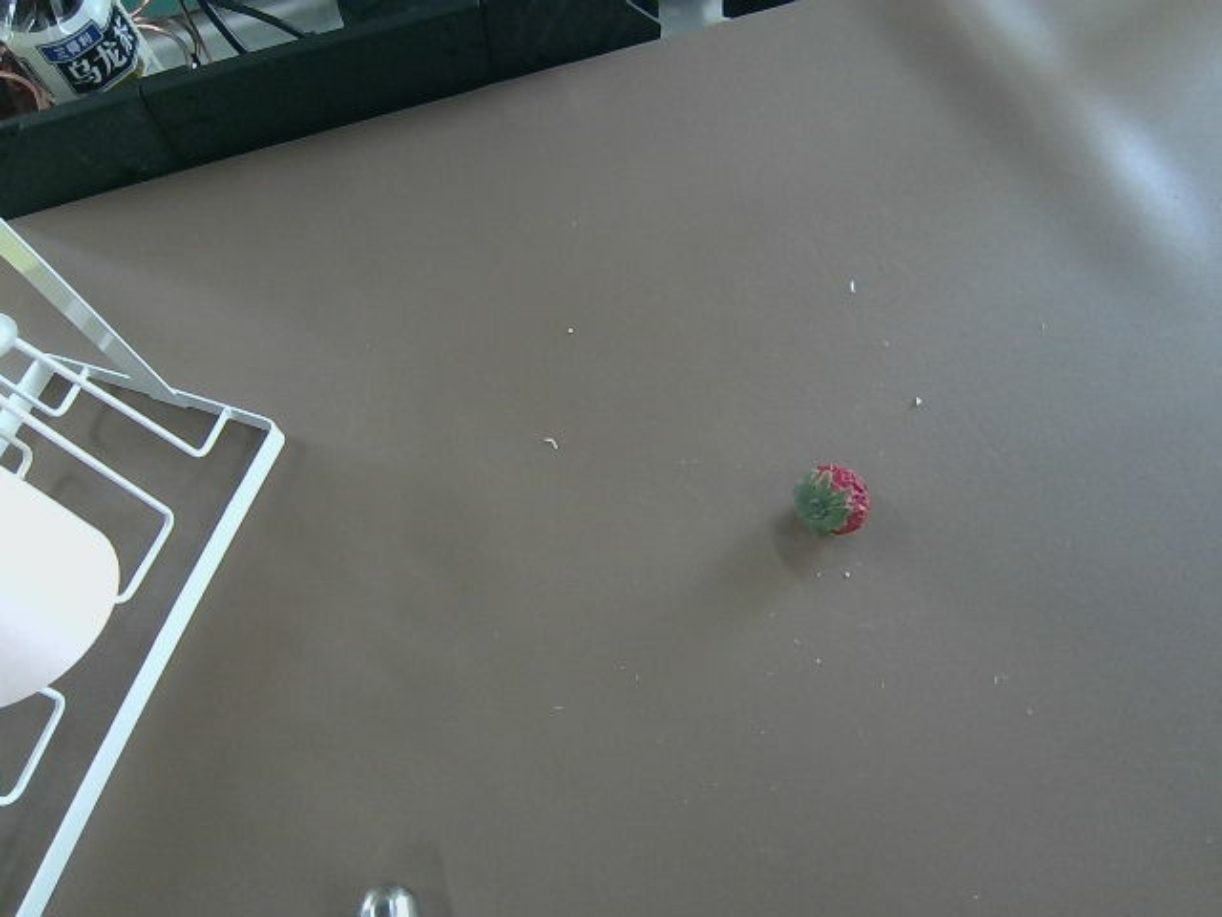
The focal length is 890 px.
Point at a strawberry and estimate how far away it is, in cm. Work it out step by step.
Pixel: (829, 497)
Edge pixels: (795, 500), (869, 500)
Size in pixels = 869 - 795 = 74 px
Physical size ~ 3.1 cm
Distance from the camera = focal length * physical size / size in pixels = 890 * 3.1 / 74 = 37.3 cm
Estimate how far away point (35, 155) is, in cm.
46.5
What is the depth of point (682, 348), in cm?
44.5
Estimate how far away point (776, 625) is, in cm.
38.6
